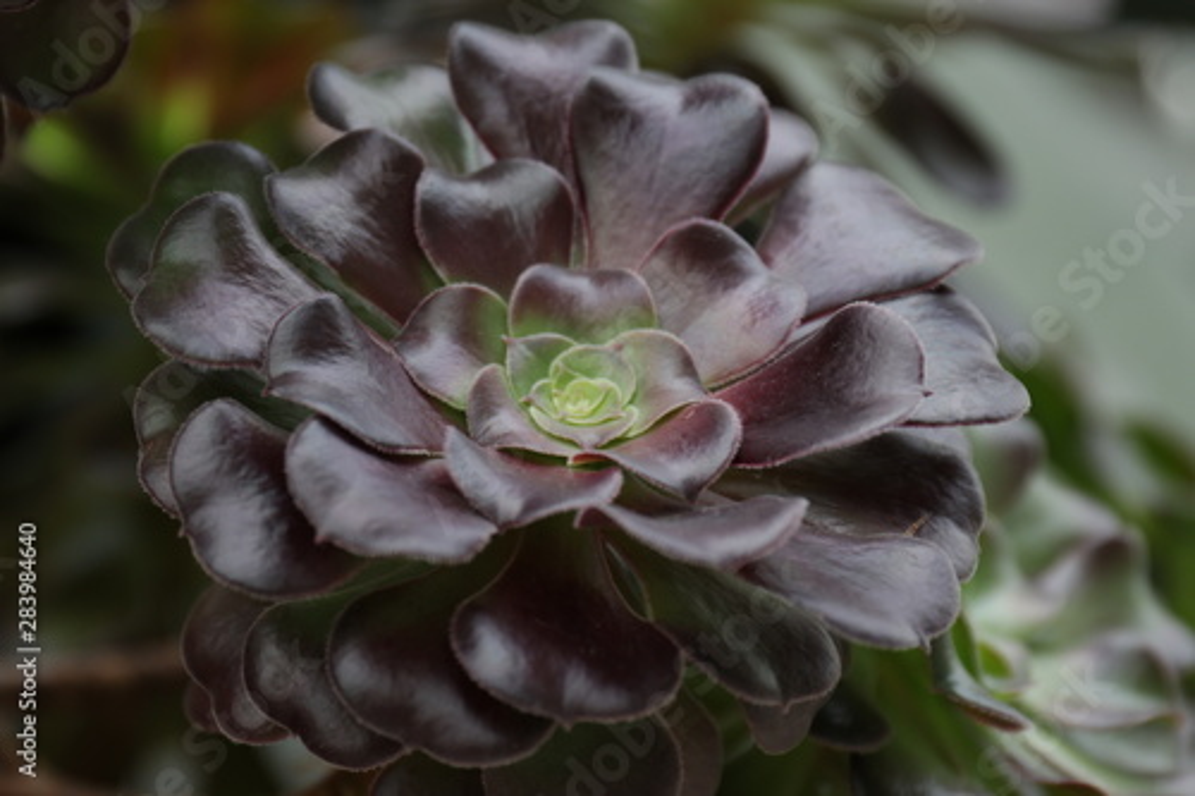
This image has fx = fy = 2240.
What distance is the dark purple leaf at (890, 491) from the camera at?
Roughly 14.9 in
